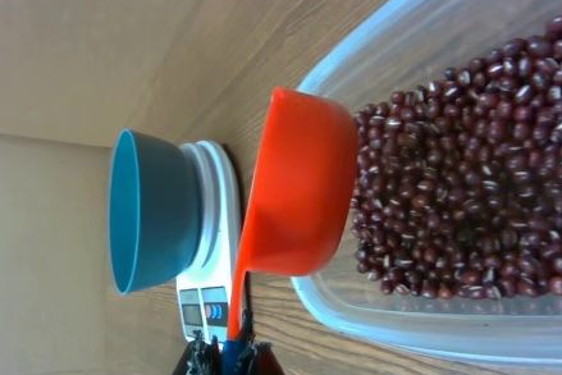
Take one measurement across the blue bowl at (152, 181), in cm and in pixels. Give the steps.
Physical size ~ 13.8 cm
Edges: (154, 137), (154, 284)
Size in the image = 284 - 137 = 147 px
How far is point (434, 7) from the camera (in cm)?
13.5
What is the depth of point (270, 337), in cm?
35.2
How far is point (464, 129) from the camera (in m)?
0.17
